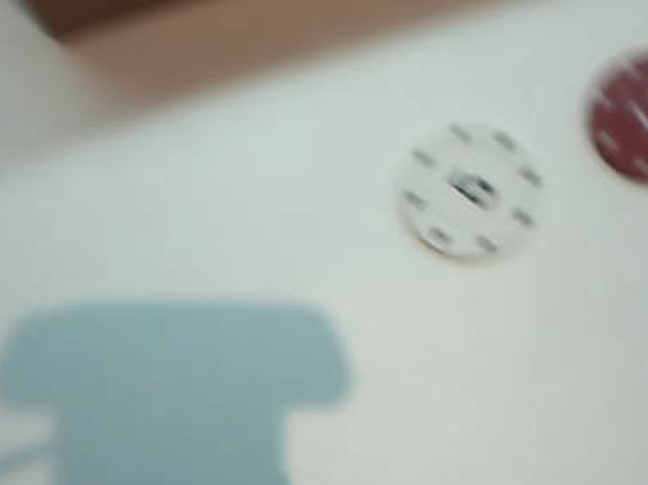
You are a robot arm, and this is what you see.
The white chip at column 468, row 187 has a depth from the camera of 22 cm.
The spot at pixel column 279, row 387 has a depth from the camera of 21 cm.
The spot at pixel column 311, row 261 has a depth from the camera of 21 cm.
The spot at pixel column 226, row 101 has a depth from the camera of 23 cm.
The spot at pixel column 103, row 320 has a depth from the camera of 21 cm.
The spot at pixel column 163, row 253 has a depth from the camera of 22 cm.
